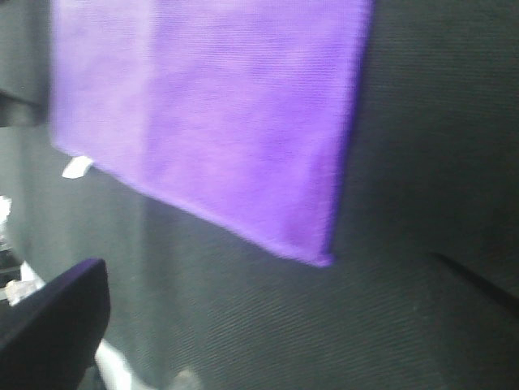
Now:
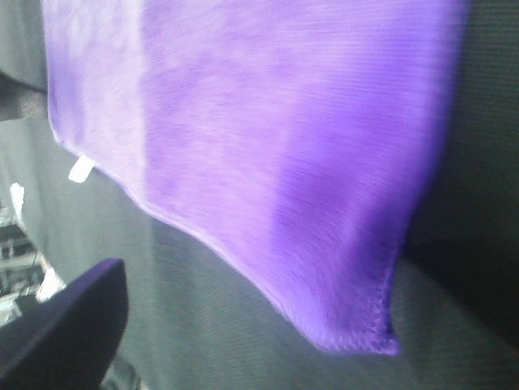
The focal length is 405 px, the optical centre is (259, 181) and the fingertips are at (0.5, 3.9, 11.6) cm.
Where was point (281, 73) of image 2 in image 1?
[256, 72]
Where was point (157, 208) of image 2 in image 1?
[151, 187]
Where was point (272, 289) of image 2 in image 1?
[245, 226]
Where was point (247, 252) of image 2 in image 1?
[225, 205]
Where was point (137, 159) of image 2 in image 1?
[135, 149]
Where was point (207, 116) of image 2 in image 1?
[196, 109]
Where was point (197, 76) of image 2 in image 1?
[190, 79]
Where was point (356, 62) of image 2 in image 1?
[308, 62]
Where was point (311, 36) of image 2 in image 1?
[278, 46]
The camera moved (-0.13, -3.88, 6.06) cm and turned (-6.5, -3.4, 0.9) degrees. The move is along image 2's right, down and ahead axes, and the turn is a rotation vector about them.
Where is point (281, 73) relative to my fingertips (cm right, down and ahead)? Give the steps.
Same point in image 1: (256, 72)
Lens distortion: small
Without the rotation = (256, 72) rotated by (6.5, 3.4, -0.9) degrees = (278, 21)
Parallax in y = 21 - 73 = -52 px
Pixels from centre = 21 - 181 = -160 px
Depth = (focal length · move down - pixels from centre · move ahead) / parallax = (405 · (-3.88) - (-160) · 6.06) / (-52) = (-1571.4 - (-969.6)) / (-52) = -601.8 / (-52) = 11.6 cm
Right of the camera = (x - centre x) · depth / focal length = (281 - 259) · 11.6 / 405 = 0.6 cm
Down from the camera = (y - centre y) · depth / focal length = (73 - 181) · 11.6 / 405 = -3.1 cm
From the fingertips = (right, down, depth) - fingertips = (0.6, -3.1, 11.6) - (0.5, 3.9, 11.6) = (0.1, -7.0, 0.0) cm
Between the fingers? no
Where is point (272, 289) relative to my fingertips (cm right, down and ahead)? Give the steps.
Same point in image 1: (245, 226)
Lens distortion: small
Without the rotation = (245, 226) rotated by (6.5, 3.4, -0.9) degrees = (269, 180)
Parallax in y = 180 - 289 = -109 px
Pixels from centre = 180 - 181 = -1 px
Depth = (focal length · move down - pixels from centre · move ahead) / parallax = (405 · (-3.88) - (-1) · 6.06) / (-109) = (-1571.4 - (-6.06)) / (-109) = -1565.34 / (-109) = 14.4 cm
Right of the camera = (x - centre x) · depth / focal length = (272 - 259) · 14.4 / 405 = 0.5 cm
Down from the camera = (y - centre y) · depth / focal length = (289 - 181) · 14.4 / 405 = 3.8 cm
From the fingertips = (right, down, depth) - fingertips = (0.5, 3.8, 14.4) - (0.5, 3.9, 11.6) = (0.0, -0.1, 2.8) cm
Between the fingers? no
